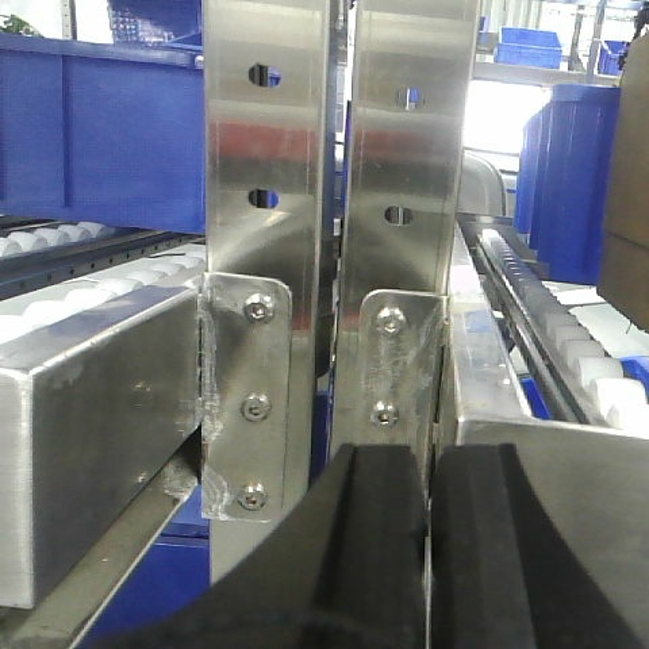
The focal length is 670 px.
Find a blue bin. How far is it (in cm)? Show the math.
Pixel: (100, 121)
Endpoints: (94, 221), (109, 46)
Apparent size = sqrt((109 - 94)^2 + (221 - 46)^2) = 176 px
Physical size: about 16.7 cm
Distance = focal length * physical size / apparent size = 670 * 16.7 / 176 = 63.6 cm
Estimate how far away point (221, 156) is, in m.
0.273
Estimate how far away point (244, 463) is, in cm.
31.4
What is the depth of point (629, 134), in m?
0.521
